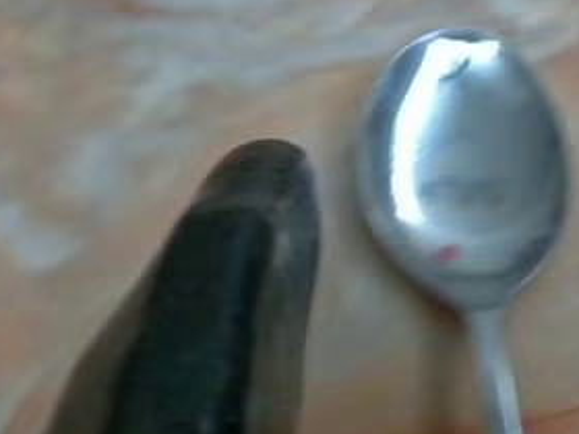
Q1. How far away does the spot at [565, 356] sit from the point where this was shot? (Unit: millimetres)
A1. 129 mm.

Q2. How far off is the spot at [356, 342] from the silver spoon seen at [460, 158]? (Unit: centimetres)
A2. 3.5 cm.

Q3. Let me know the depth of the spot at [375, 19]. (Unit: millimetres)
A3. 186 mm.

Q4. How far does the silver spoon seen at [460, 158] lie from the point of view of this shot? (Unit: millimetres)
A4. 141 mm.

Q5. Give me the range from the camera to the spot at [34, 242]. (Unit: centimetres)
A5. 15.7 cm.

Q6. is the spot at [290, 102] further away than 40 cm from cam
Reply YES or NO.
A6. NO.

